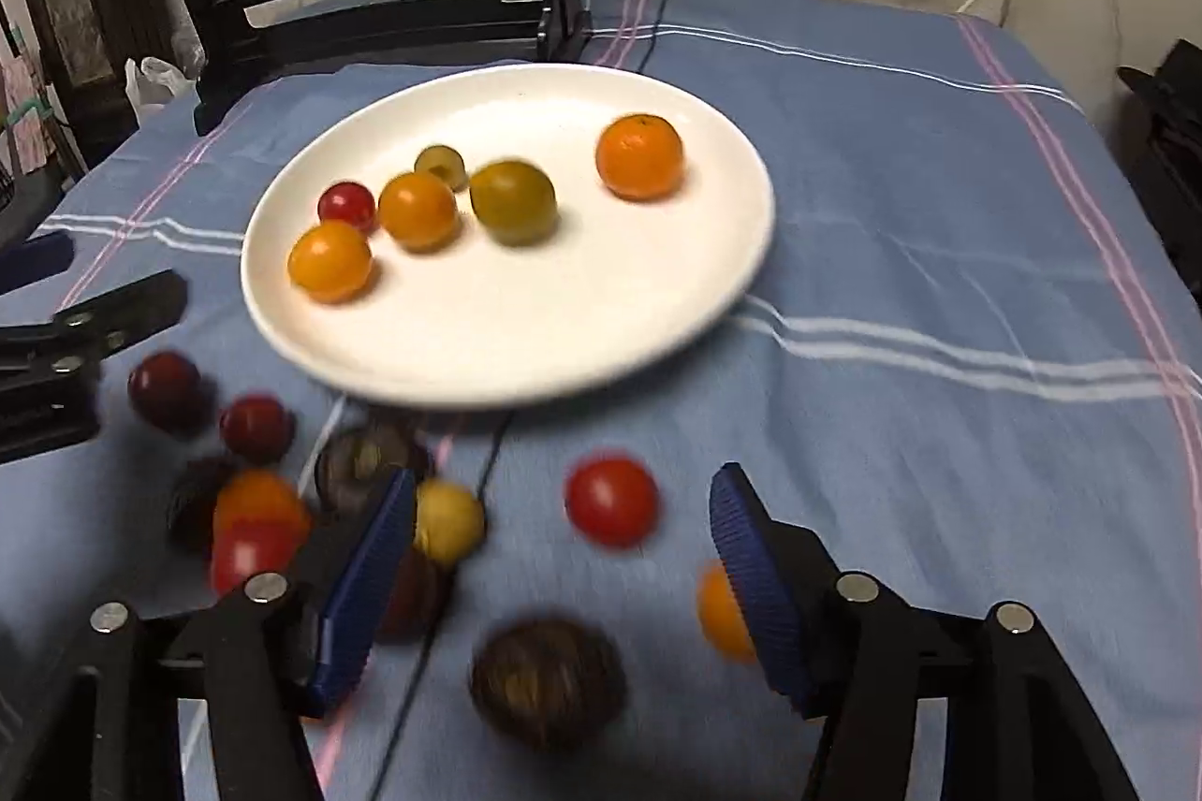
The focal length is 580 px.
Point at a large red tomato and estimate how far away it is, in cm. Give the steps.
Position in the image: (610, 494)
Endpoints: (565, 501), (658, 501)
Size in pixels = 658 − 565 = 93 px
Real size ≈ 2.9 cm
Depth = focal length × real size ÷ size in pixels = 580 × 2.9 ÷ 93 = 18.1 cm
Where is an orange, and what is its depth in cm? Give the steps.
Position in the image: (642, 161)
Endpoints: (595, 156), (683, 156)
Size in pixels = 683 − 595 = 88 px
Real size ≈ 4.4 cm
Depth = focal length × real size ÷ size in pixels = 580 × 4.4 ÷ 88 = 29.0 cm
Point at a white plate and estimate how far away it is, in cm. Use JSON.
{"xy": [465, 326], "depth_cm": 24.4}
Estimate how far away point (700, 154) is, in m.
0.290
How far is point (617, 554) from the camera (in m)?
0.178
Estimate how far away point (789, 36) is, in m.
0.432
